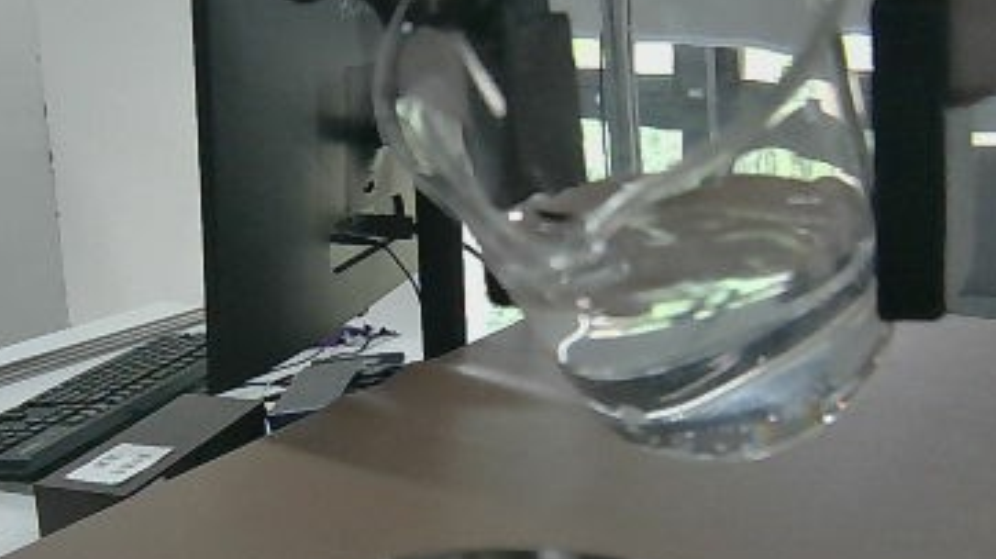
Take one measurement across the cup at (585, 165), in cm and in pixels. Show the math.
Real size ≈ 5.2 cm
Edges: (421, 185), (861, 132)
Apparent size = √((861 - 421)² + (185 - 132)²) = 443 px
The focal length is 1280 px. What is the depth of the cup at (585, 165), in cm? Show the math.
Distance from the camera = focal length × real size / apparent size = 1280 × 5.2 / 443 = 15.0 cm
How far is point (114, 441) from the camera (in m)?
1.041
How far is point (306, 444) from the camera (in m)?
0.919
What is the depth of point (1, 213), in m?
2.432
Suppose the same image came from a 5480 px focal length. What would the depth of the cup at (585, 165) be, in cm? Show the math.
Distance from the camera = focal length × real size / apparent size = 5480 × 5.2 / 443 = 64.3 cm
